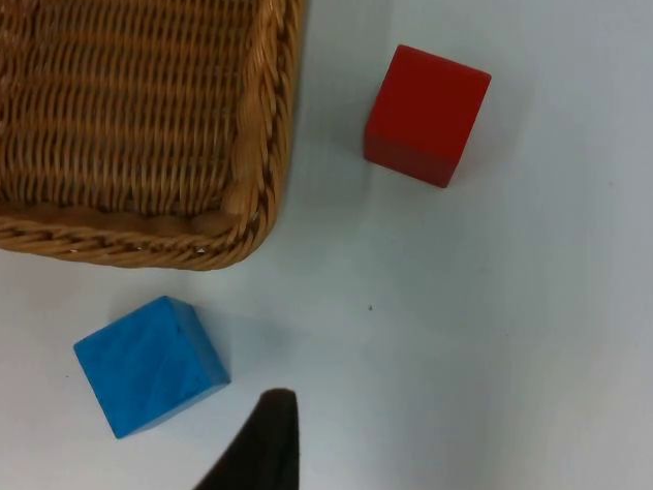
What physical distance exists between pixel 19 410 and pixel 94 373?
0.078 meters

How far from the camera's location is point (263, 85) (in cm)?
30.4

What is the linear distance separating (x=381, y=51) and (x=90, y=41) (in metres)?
0.164

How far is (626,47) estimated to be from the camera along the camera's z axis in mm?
362

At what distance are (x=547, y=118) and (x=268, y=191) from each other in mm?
169

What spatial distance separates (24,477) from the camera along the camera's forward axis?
33.0cm

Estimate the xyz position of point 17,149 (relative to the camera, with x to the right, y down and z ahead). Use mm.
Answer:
(-169, -52, 349)

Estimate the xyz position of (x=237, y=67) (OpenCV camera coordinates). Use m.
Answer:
(-0.050, -0.099, 0.356)

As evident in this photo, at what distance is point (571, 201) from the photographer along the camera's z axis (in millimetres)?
346

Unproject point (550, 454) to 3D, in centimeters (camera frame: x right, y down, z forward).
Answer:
(11.4, 10.7, 32.2)

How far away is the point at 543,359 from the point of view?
33.1 cm

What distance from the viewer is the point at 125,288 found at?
347mm

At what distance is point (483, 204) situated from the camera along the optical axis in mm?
348

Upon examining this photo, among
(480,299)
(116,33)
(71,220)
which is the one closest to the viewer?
(71,220)

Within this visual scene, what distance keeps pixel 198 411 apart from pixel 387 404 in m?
0.100

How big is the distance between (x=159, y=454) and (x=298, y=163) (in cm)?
17.4

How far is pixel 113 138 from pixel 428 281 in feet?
0.619

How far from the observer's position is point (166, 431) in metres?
0.332

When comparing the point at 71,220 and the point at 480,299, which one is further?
the point at 480,299

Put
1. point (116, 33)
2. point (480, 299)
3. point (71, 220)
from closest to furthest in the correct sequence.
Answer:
point (71, 220) → point (480, 299) → point (116, 33)

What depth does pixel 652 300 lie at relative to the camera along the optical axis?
1.096 ft

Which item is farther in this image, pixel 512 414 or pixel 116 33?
pixel 116 33

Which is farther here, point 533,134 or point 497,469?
point 533,134
